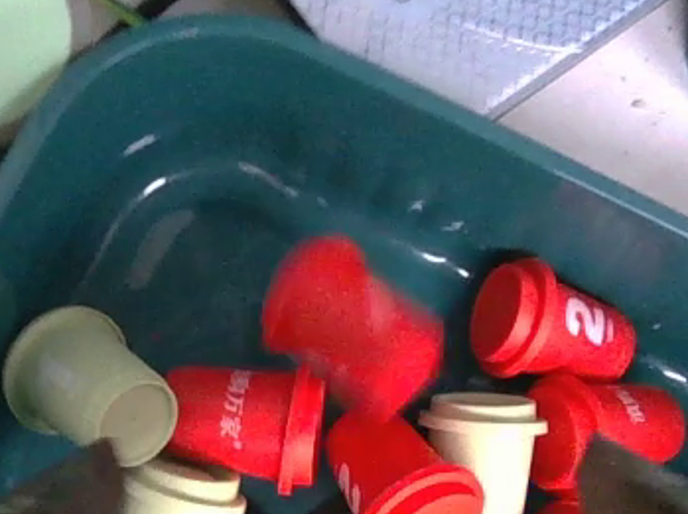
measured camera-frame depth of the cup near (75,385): 0.189 meters
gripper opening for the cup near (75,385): 0.047 meters
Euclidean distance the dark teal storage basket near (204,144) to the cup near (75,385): 0.084 meters
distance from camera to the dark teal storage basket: 0.229 meters
